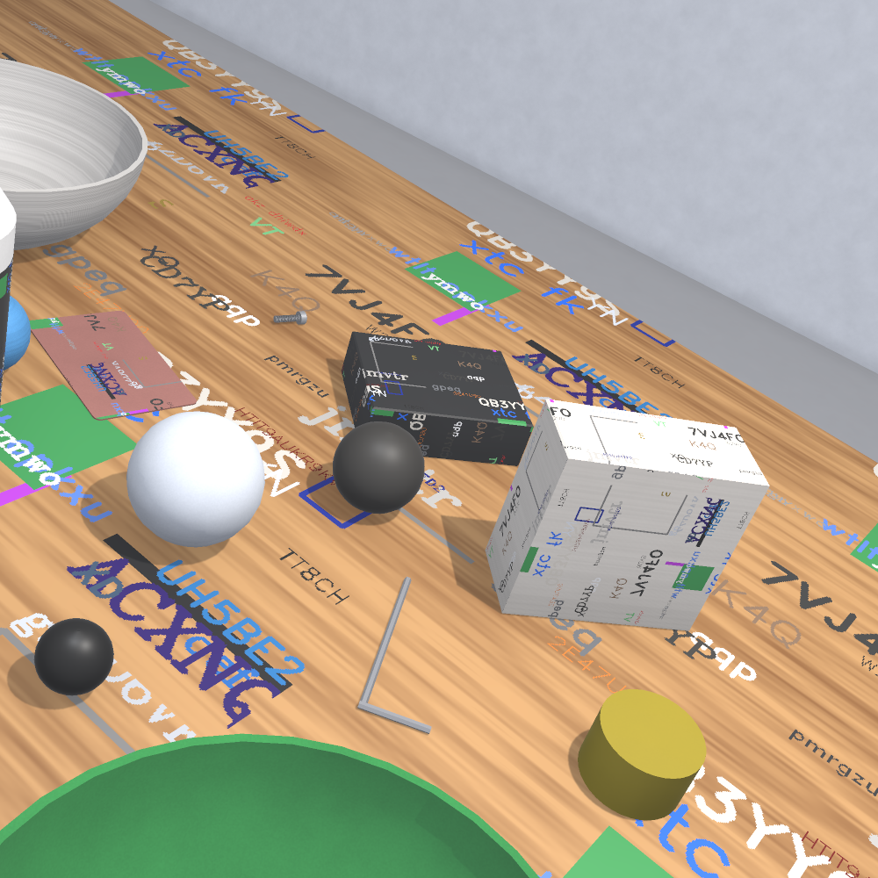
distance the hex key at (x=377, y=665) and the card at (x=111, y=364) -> 22.3 centimeters
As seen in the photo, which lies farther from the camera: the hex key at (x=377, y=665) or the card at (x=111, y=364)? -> the card
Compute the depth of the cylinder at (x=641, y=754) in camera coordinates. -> 45.0 centimeters
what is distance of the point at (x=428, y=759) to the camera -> 45.3 centimeters
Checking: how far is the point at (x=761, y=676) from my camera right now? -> 54.6 centimeters
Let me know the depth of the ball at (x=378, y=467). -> 53.5 centimeters
